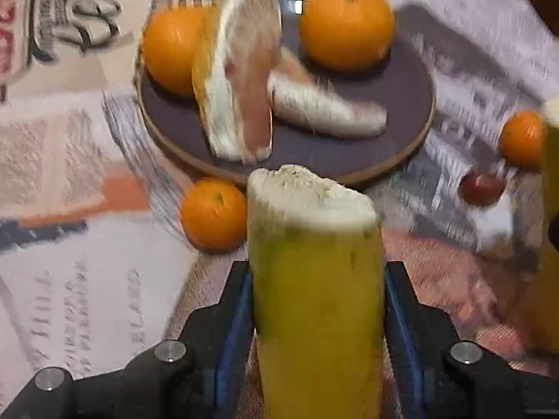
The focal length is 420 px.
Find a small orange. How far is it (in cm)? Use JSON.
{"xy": [213, 207], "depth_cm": 18.5}
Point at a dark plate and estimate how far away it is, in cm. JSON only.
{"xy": [400, 82], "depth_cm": 28.3}
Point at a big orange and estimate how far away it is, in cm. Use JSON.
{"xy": [176, 31], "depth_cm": 22.4}
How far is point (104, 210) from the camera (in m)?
0.196
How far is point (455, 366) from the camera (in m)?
0.072
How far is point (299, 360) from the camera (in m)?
0.097
